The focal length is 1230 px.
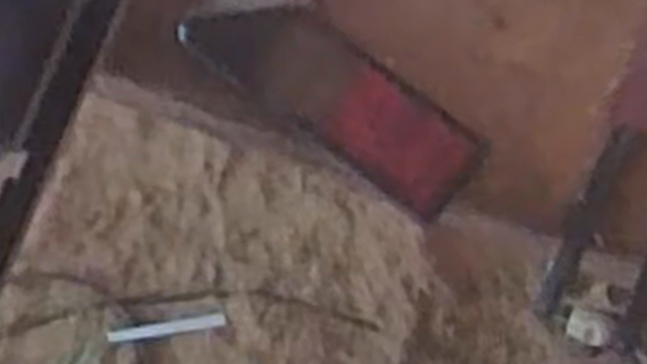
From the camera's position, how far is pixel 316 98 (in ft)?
1.564

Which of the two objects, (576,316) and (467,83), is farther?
(576,316)

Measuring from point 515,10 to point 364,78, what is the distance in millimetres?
70

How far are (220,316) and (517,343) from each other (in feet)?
0.940

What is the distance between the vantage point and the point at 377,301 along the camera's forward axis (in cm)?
118.9

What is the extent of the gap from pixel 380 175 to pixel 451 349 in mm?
732

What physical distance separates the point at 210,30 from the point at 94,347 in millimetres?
768

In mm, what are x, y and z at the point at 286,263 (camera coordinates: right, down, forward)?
(-36, 79, 1205)

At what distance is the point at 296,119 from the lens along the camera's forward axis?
0.475 meters

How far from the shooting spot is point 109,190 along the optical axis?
121.3 centimetres

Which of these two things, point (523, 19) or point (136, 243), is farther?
point (136, 243)

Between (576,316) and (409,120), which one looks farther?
(576,316)

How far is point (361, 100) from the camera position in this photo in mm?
478

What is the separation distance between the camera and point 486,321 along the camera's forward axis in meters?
1.192

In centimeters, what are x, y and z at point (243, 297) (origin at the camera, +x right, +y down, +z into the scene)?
(-7.8, 11.2, 120.3)

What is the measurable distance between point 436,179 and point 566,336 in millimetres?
744

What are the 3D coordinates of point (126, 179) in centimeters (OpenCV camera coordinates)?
(-19.4, -0.2, 121.5)

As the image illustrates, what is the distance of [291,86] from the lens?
477 mm

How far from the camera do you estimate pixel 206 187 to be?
1.218 m

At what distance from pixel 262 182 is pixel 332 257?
10.1 centimetres

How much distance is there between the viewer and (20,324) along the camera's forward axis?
1192 millimetres
